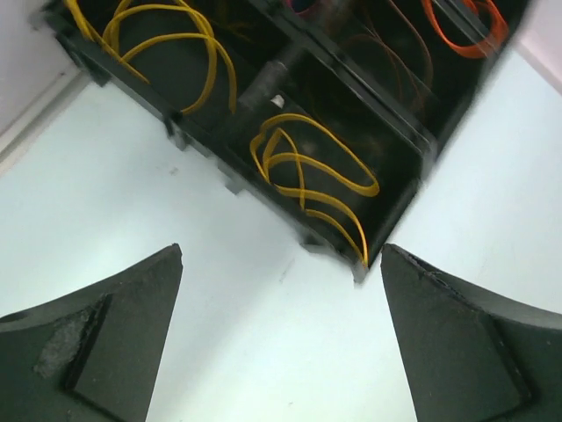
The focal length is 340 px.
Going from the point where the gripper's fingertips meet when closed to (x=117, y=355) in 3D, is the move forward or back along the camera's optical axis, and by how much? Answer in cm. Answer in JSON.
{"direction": "back", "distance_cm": 5.6}

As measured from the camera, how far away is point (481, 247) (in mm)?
384

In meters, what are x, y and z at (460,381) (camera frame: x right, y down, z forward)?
(0.044, 0.042, 0.084)

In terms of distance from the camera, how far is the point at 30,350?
0.062 meters

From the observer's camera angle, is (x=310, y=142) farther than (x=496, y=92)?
No

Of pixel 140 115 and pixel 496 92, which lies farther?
pixel 496 92

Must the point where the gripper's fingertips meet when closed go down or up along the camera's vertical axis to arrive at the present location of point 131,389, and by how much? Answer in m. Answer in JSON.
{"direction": "down", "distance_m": 0.035}

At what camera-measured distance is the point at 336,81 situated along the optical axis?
0.895 feet

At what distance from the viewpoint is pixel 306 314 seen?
0.328 m

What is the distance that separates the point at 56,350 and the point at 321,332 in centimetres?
28.7

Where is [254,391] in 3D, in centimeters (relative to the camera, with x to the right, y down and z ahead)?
(-2.7, 16.1, 31.0)

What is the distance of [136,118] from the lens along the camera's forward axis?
0.306 m

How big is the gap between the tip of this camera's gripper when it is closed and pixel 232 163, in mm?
112

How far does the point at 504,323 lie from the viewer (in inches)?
2.73

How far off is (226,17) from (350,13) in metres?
0.131

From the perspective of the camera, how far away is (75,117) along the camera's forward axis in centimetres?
29.4

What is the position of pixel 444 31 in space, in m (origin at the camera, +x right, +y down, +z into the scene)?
(0.149, -0.169, 0.315)

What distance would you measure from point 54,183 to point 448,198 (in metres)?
0.386

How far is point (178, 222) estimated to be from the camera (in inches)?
12.07

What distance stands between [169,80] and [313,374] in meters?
0.306

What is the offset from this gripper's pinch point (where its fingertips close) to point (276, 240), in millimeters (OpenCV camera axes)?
(-6, 8, 178)

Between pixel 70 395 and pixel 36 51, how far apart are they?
0.313 m

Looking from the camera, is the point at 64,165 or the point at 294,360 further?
the point at 294,360

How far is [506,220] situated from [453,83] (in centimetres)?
17.0

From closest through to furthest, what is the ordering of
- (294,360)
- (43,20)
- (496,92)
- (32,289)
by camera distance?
(43,20)
(32,289)
(294,360)
(496,92)

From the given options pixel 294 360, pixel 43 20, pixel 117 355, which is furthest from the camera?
pixel 294 360

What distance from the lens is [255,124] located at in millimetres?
322
